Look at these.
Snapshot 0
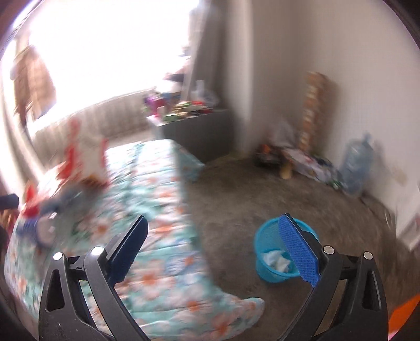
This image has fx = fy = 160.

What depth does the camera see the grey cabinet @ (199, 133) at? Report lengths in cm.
116.7 cm
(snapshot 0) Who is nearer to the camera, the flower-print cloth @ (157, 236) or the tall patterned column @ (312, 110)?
the flower-print cloth
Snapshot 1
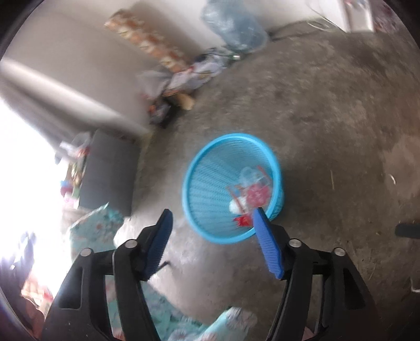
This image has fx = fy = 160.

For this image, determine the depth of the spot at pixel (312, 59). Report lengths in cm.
52.3 cm
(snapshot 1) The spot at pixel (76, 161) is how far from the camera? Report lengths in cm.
91.3 cm
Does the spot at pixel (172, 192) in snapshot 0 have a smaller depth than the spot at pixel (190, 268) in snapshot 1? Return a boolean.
true
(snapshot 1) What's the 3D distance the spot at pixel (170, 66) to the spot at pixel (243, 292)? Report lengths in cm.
137.9 cm
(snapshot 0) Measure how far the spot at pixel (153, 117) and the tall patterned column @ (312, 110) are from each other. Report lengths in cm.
127.0 cm
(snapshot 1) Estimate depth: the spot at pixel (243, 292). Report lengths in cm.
45.0 cm
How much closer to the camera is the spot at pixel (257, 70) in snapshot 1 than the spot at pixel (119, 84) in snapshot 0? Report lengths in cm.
98.3 cm
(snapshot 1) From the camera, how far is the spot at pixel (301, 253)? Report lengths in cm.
6.5 cm
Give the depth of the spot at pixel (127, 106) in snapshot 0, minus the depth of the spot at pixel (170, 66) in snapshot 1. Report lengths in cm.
95.2 cm
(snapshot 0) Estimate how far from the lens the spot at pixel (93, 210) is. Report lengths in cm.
27.3 cm
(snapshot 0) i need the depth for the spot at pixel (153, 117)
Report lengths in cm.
116.6 cm
